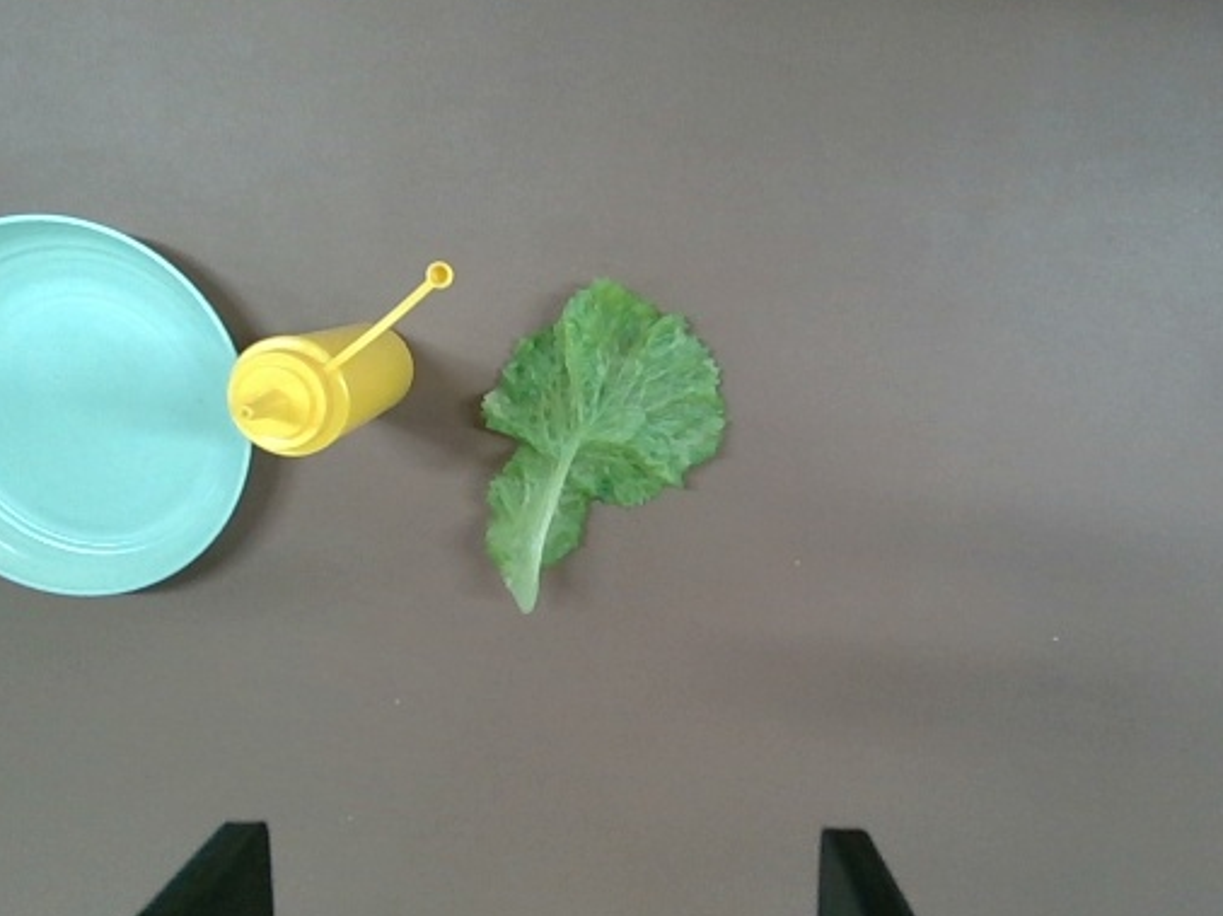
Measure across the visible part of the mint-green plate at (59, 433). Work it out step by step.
True span ≈ 19.7 cm
Edges: (59, 218), (59, 590)
Span in the image = 590 − 218 = 372 px
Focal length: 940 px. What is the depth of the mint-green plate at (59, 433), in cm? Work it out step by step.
Distance = focal length × true span / span in the image = 940 × 19.7 / 372 = 49.8 cm
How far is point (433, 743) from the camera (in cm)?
55.2
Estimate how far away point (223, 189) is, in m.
0.481
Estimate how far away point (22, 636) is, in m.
0.539
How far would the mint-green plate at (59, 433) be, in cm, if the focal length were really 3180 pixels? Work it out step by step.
Distance = focal length × true span / span in the image = 3180 × 19.7 / 372 = 168.4 cm
